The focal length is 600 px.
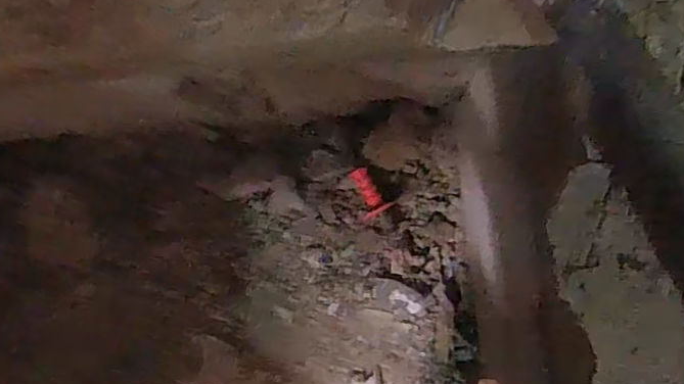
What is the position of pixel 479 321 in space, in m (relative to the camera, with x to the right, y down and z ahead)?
(0.273, 0.258, 1.175)

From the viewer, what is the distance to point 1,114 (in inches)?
44.64

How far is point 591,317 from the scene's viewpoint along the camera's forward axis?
0.25m

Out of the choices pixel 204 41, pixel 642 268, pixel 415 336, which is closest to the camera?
pixel 642 268

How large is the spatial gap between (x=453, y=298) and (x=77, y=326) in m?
0.77

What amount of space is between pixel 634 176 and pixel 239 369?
43.37 inches

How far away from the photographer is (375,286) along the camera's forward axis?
1.19 metres

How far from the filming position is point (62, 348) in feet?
4.10

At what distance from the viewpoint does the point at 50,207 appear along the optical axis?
1.20 metres

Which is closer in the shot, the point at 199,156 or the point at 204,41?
the point at 204,41

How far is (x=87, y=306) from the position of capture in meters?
1.25

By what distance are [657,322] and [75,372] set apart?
1257 mm

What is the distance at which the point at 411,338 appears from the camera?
1.18m

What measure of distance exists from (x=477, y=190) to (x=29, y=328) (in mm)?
953

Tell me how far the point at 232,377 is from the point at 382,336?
31.8cm

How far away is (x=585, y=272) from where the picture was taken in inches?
9.73

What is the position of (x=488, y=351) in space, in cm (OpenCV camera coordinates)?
(29.0, 31.7, 116.9)

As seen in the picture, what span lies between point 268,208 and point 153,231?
241mm

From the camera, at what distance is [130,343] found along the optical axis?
49.27 inches

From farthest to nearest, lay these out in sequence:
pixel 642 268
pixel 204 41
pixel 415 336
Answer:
pixel 415 336 > pixel 204 41 > pixel 642 268

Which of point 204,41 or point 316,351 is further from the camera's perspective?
point 316,351

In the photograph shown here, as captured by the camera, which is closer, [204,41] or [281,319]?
[204,41]

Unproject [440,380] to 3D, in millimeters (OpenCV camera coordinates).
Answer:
(194, 372, 1165)
